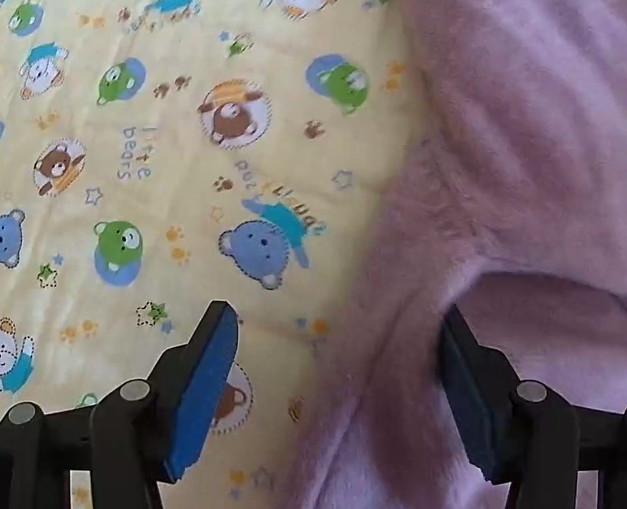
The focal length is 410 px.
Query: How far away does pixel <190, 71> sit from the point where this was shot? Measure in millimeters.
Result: 182 millimeters
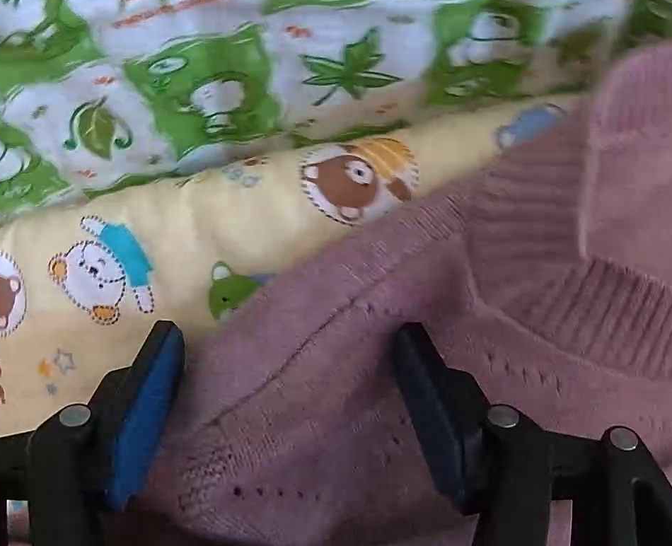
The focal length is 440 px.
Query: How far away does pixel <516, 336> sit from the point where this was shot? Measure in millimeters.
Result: 110 millimeters
